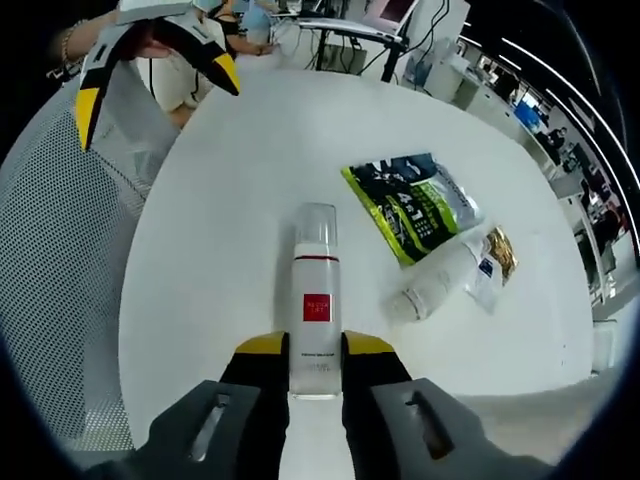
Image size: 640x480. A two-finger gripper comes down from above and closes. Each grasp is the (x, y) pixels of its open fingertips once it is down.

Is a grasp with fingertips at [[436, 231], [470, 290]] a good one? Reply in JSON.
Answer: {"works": true}

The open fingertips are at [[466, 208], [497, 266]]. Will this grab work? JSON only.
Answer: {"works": false, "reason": "slips"}

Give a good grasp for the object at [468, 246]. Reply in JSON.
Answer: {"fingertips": [[437, 233], [469, 286]]}

